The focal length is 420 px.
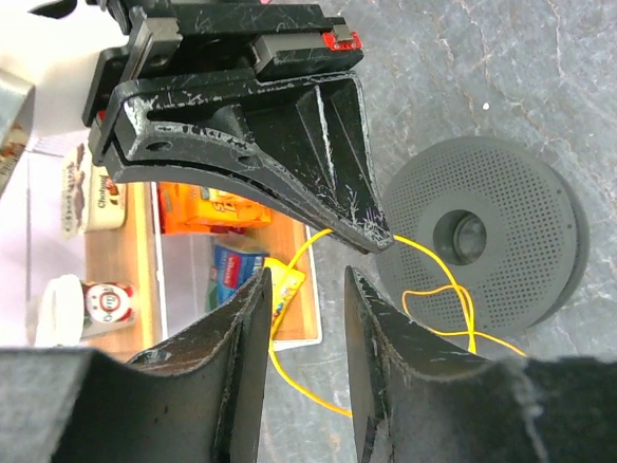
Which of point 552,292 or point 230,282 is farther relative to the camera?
point 230,282

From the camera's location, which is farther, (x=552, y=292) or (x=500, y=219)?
(x=500, y=219)

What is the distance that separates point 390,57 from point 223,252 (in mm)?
372

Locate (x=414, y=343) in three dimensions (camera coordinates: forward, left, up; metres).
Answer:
(0.082, -0.021, -0.022)

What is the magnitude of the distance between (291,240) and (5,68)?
20.86 inches

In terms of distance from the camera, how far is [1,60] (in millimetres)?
112

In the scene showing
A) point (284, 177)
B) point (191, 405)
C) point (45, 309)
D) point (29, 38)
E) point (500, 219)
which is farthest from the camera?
point (45, 309)

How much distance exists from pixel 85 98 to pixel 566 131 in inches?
16.61

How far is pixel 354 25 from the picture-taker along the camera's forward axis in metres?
0.59

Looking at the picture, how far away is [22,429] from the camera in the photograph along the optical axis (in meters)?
0.03

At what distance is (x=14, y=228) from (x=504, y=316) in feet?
1.95

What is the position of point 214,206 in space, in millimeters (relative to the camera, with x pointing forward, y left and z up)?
(591, 133, 36)

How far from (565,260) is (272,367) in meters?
0.47

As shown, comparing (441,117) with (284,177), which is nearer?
(284,177)

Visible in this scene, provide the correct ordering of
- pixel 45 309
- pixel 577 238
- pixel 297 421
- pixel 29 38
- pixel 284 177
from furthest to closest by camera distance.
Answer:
pixel 297 421
pixel 45 309
pixel 577 238
pixel 284 177
pixel 29 38

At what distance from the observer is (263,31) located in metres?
0.14

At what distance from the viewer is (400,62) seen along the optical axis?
0.53 metres

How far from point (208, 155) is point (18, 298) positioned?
529 mm

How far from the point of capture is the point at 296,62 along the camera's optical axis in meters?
0.15

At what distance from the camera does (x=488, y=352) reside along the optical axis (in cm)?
43.7

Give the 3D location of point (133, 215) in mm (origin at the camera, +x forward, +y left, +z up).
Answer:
(474, 200, 19)

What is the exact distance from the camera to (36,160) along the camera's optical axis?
0.57m

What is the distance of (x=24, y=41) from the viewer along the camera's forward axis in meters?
0.11
